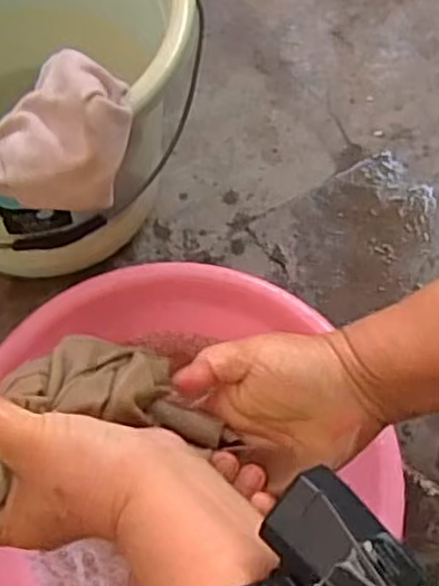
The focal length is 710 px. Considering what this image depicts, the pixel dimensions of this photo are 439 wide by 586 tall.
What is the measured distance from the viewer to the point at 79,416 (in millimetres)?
334

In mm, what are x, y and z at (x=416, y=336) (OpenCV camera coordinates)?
(96, 21, 352)

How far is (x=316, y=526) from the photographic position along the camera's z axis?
0.254 m

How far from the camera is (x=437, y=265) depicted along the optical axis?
2.486 feet

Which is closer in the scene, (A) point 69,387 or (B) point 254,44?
(A) point 69,387

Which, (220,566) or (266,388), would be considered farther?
(266,388)

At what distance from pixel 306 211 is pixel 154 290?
22.7 centimetres

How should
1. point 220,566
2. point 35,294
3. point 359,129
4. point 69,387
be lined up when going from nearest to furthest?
1. point 220,566
2. point 69,387
3. point 35,294
4. point 359,129

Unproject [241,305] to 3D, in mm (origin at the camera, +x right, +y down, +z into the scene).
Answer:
(19, 11, 627)

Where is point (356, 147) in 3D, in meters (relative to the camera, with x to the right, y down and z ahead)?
(0.159, -0.171, 0.830)

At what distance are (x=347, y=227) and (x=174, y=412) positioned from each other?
16.25 inches

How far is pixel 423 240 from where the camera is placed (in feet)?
2.518

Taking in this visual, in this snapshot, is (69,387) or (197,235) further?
(197,235)

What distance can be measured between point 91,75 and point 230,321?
266 millimetres

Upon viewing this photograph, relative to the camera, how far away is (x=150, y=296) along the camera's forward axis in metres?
0.622

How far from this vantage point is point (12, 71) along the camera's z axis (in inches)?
30.66

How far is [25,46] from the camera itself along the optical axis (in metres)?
0.758

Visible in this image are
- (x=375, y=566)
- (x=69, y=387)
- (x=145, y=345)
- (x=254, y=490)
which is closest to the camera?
(x=375, y=566)

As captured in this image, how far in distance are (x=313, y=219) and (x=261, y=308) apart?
178mm

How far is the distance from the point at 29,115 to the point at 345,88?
19.77 inches

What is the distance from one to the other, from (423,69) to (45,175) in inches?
23.76

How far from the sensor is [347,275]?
2.431 feet

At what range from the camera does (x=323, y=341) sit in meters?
0.385
